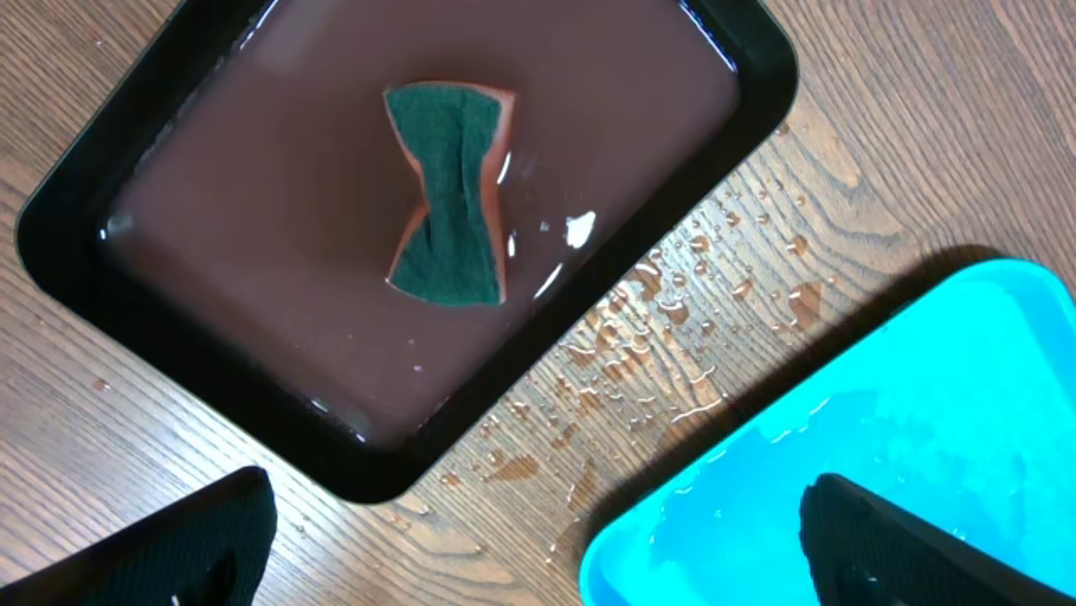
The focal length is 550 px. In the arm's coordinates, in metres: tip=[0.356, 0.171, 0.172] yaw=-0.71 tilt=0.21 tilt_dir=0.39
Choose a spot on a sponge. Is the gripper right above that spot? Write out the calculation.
Sponge: pixel (448, 192)
Going straight down, the gripper lands at: (505, 289)
Offset right in the picture: about -0.024 m
Offset up in the picture: about 0.042 m
Picture right, in the arm's axes = (cos(yaw), sin(yaw)) = (cos(-0.71), sin(-0.71)) = (0.758, -0.652)
Picture up, in the arm's axes = (-sin(yaw), cos(yaw)) = (0.652, 0.758)
Move = offset right * picture right + offset up * picture up = -0.024 * (0.758, -0.652) + 0.042 * (0.652, 0.758) = (0.009, 0.047) m
Target = tip + move = (0.356, 0.171) + (0.009, 0.047) = (0.365, 0.218) m
Length of the move = sqrt(0.009^2 + 0.047^2) = 0.048 m
Lined up (within 0.02 m)? 0.048 >= 0.02, so no
